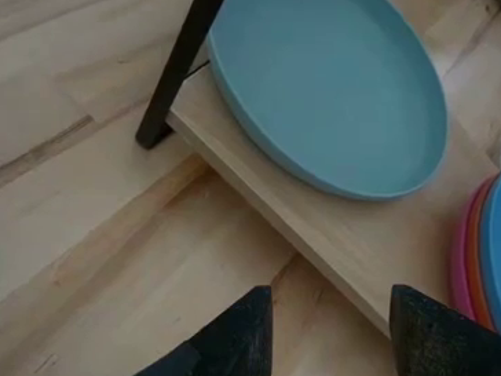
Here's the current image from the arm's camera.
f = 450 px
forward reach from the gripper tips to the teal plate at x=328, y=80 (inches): 8.4
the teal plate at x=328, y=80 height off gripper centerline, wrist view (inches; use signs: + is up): 1.9
